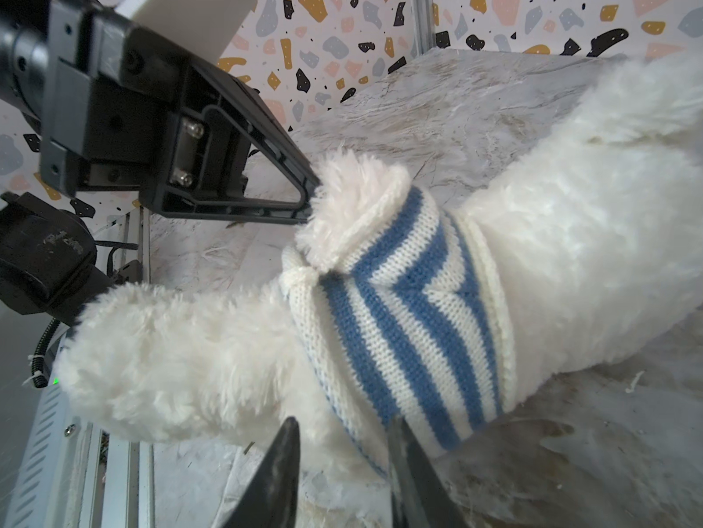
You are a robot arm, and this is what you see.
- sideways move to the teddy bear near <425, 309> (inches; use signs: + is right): 1.2
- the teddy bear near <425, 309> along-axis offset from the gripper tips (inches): 0.9
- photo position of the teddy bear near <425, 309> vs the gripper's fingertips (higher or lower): higher
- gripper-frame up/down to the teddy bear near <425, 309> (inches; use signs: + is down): -1.1
